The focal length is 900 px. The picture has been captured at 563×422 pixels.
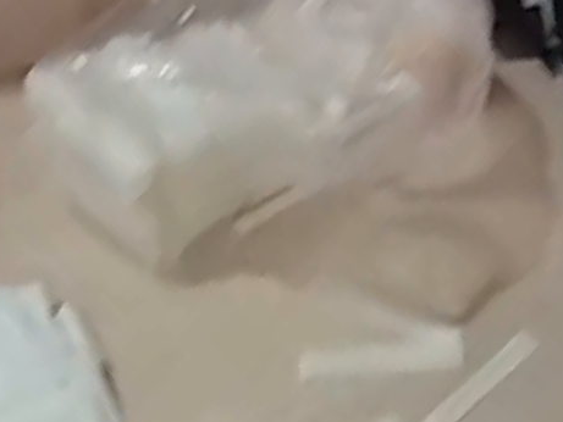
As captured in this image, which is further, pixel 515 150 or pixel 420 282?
pixel 515 150

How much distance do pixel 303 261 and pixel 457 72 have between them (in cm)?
14.4

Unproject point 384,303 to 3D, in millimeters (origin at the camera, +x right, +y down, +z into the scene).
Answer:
(61, 55, 536)

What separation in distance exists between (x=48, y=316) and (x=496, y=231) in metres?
0.28

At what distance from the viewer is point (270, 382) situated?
0.49 m

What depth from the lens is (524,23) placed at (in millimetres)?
667

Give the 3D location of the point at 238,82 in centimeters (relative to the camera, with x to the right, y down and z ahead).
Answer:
(-2.4, -7.4, 52.0)

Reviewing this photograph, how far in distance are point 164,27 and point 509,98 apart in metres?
0.26

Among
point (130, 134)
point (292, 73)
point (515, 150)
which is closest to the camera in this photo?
point (130, 134)

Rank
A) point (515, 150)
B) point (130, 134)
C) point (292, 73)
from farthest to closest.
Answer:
point (515, 150) > point (292, 73) > point (130, 134)

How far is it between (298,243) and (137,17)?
0.16 m

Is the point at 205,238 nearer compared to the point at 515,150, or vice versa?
the point at 205,238

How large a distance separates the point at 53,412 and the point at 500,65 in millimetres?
414

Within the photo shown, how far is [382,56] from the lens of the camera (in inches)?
21.19

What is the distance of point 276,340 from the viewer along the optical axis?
1.670 feet

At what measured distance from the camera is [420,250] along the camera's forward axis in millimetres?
554

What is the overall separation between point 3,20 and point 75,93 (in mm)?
143

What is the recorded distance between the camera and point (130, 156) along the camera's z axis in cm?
47.8

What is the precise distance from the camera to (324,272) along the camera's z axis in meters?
0.54

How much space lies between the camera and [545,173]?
607 mm

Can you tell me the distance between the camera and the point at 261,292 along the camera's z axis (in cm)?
53.4

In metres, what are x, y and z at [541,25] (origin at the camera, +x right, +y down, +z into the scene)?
(0.192, -0.137, 0.661)

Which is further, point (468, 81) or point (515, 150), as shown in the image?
point (515, 150)
